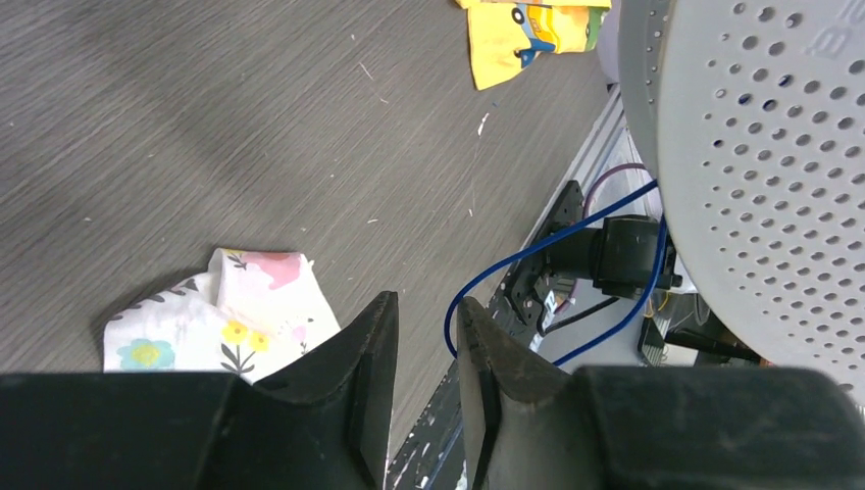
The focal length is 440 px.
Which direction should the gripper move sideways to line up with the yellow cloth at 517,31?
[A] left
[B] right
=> B
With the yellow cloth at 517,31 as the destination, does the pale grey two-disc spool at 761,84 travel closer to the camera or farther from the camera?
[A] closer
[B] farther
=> B
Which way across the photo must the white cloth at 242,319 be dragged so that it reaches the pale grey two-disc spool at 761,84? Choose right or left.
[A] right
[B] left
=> A
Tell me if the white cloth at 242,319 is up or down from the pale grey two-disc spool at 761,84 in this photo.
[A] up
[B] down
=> B
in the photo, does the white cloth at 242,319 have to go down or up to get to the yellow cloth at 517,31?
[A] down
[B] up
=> B
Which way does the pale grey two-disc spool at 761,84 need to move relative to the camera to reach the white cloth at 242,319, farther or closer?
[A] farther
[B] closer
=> A
